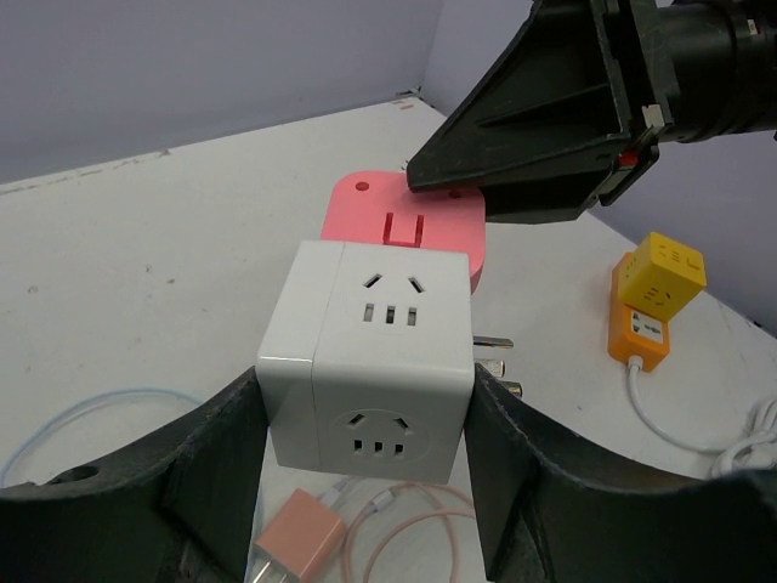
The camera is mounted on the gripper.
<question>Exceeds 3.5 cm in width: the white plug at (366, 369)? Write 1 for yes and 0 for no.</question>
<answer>1</answer>
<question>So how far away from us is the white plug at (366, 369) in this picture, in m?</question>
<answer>approximately 0.123 m</answer>
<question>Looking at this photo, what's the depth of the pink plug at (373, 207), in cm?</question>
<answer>approximately 19.2 cm</answer>
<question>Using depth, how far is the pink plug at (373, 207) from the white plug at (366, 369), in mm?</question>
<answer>approximately 88 mm</answer>
